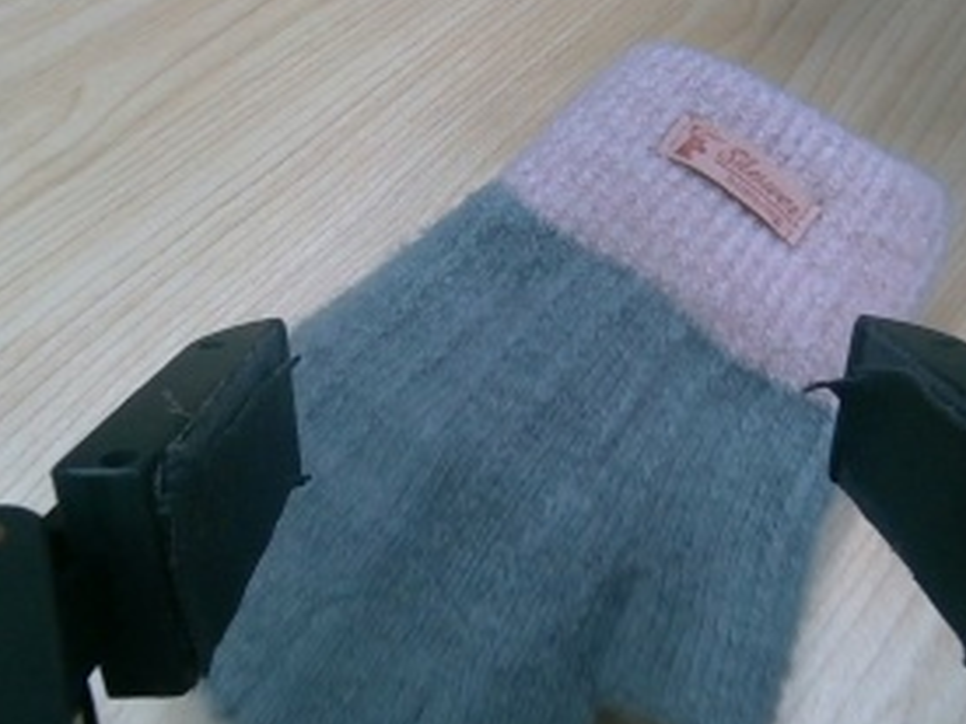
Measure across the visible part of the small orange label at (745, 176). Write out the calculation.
Real size ≈ 3.2 cm
Opposite edges: (676, 127), (810, 223)
Size in the image = √((810 − 676)² + (223 − 127)²) = 165 px
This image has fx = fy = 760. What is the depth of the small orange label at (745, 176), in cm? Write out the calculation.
Depth = focal length × real size / size in the image = 760 × 3.2 / 165 = 14.7 cm
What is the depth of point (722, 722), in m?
0.128
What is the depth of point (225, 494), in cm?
8.1
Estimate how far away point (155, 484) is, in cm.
6.9
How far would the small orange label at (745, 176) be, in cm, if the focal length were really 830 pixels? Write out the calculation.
Depth = focal length × real size / size in the image = 830 × 3.2 / 165 = 16.1 cm
